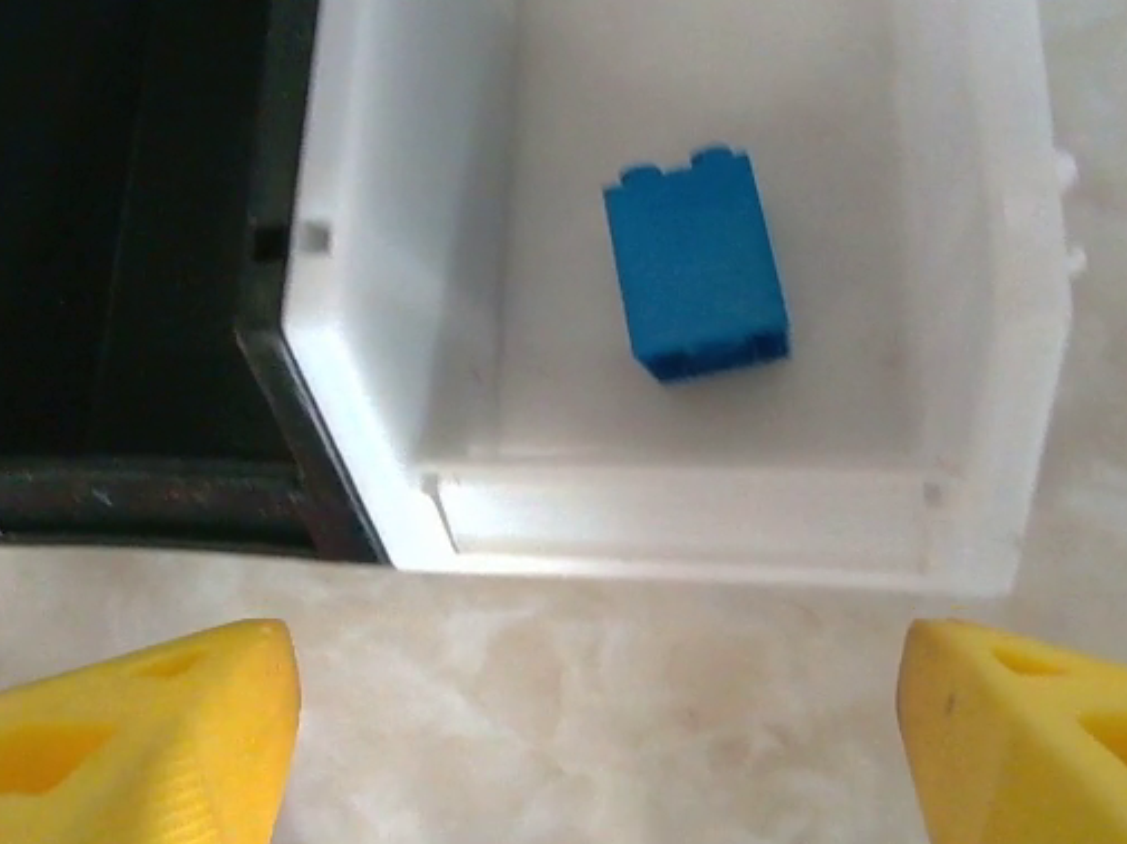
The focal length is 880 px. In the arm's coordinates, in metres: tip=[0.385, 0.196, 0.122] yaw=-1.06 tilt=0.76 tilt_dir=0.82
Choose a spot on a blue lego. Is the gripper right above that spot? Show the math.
Blue lego: at (695, 262)
Spot straight below the gripper: (730, 614)
Offset right in the picture ~ 0.001 m
Offset up in the picture ~ 0.071 m
Picture right, in the arm's axes = (cos(yaw), sin(yaw)) = (cos(-1.06), sin(-1.06)) = (0.489, -0.872)
Picture up, in the arm's axes = (-sin(yaw), cos(yaw)) = (0.872, 0.489)
Move = offset right * picture right + offset up * picture up = 0.001 * (0.489, -0.872) + 0.071 * (0.872, 0.489) = (0.062, 0.034) m
Goal = tip + move = (0.385, 0.196) + (0.062, 0.034) = (0.447, 0.230) m
Distance to move = sqrt(0.062**2 + 0.034**2) = 0.071 m
Lined up (within 0.02 m)? 0.071 >= 0.02, so no
